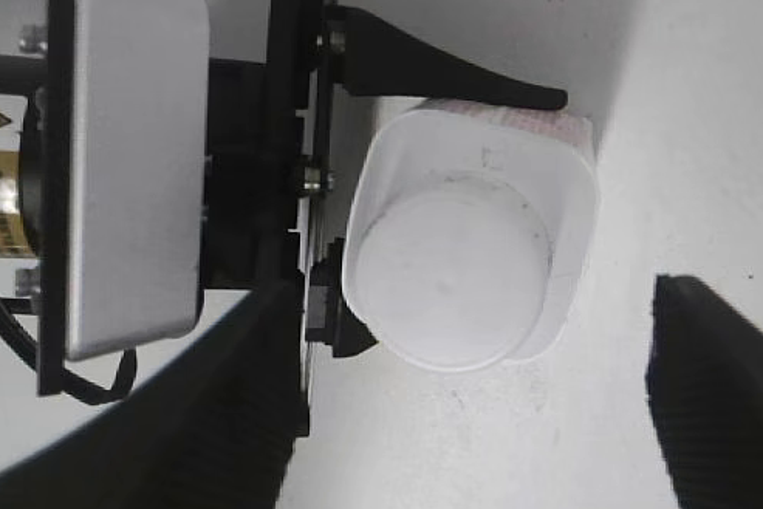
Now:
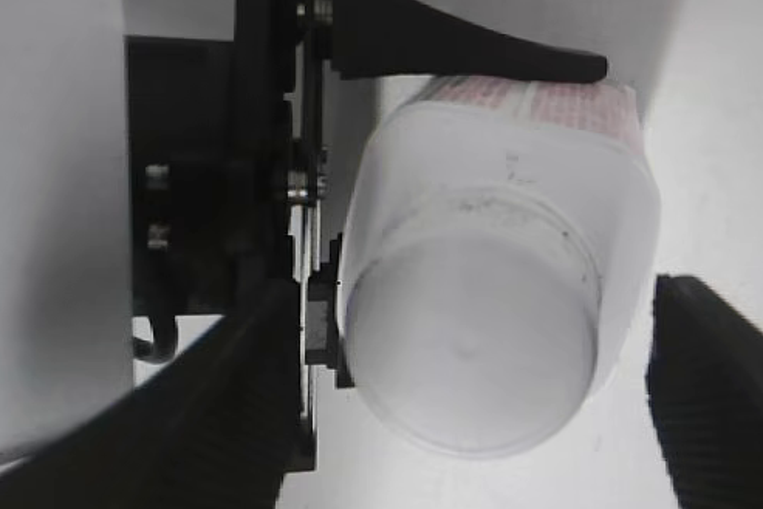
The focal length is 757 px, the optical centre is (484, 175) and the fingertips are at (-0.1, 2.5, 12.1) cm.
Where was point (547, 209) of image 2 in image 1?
[511, 188]
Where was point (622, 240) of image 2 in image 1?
[569, 216]
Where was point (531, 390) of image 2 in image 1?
[495, 317]
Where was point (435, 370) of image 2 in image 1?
[422, 299]
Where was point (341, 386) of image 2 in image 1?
[336, 356]
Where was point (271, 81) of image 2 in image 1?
[293, 96]
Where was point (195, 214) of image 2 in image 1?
[230, 195]
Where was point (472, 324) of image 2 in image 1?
[451, 265]
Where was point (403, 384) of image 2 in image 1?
[396, 310]
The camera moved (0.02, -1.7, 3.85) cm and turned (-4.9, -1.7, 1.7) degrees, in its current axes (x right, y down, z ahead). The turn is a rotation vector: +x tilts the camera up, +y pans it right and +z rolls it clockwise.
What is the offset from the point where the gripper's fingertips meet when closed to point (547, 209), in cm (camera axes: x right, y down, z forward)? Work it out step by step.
Match in image 1: (511, 188)
Lens distortion: small
Without the rotation = (511, 188) rotated by (4.9, 1.7, -1.7) degrees = (533, 122)
Disparity in y = 122 - 209 = -87 px
Pixels from centre = 122 - 175 = -53 px
Depth = (focal length · move down - pixels from centre · move ahead) / disparity = (757 · (-1.7) - (-53) · 3.85) / (-87) = (-1286.9 - (-204.05)) / (-87) = -1082.85 / (-87) = 12.4 cm
Right of the camera = (x - centre x) · depth / focal length = (547 - 484) · 12.4 / 757 = 1.0 cm
Down from the camera = (y - centre y) · depth / focal length = (209 - 175) · 12.4 / 757 = 0.6 cm
From the fingertips = (right, down, depth) - fingertips = (1.0, 0.6, 12.4) - (-0.1, 2.5, 12.1) = (1.1, -1.9, 0.3) cm
Is that point where the fingertips would close? maybe
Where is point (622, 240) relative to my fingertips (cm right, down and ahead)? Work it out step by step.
Match in image 1: (569, 216)
Lens distortion: small
Without the rotation = (569, 216) rotated by (4.9, 1.7, -1.7) degrees = (592, 148)
Disparity in y = 148 - 240 = -92 px
Pixels from centre = 148 - 175 = -27 px
Depth = (focal length · move down - pixels from centre · move ahead) / disparity = (757 · (-1.7) - (-27) · 3.85) / (-92) = (-1286.9 - (-103.95)) / (-92) = -1182.95 / (-92) = 12.9 cm
Right of the camera = (x - centre x) · depth / focal length = (622 - 484) · 12.9 / 757 = 2.4 cm
Down from the camera = (y - centre y) · depth / focal length = (240 - 175) · 12.9 / 757 = 1.1 cm
From the fingertips = (right, down, depth) - fingertips = (2.4, 1.1, 12.9) - (-0.1, 2.5, 12.1) = (2.5, -1.4, 0.8) cm
Is that point where the fingertips would close? maybe
